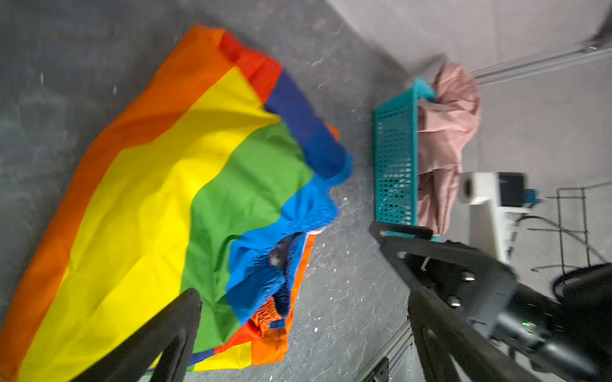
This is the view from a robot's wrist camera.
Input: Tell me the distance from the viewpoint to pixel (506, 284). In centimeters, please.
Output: Depth: 16.5 cm.
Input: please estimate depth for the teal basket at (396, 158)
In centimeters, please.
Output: Somewhere near 46.8 cm.
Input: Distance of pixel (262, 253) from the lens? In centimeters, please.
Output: The camera is 24.6 cm from pixel (262, 253).
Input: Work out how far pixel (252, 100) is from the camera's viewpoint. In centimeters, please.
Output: It's about 21.3 cm away.
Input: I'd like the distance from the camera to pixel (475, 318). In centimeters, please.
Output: Depth: 16.4 cm.
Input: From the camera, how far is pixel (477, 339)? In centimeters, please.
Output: 6.3 cm or so.
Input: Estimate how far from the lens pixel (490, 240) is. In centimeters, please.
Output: It's roughly 18.5 cm from the lens.
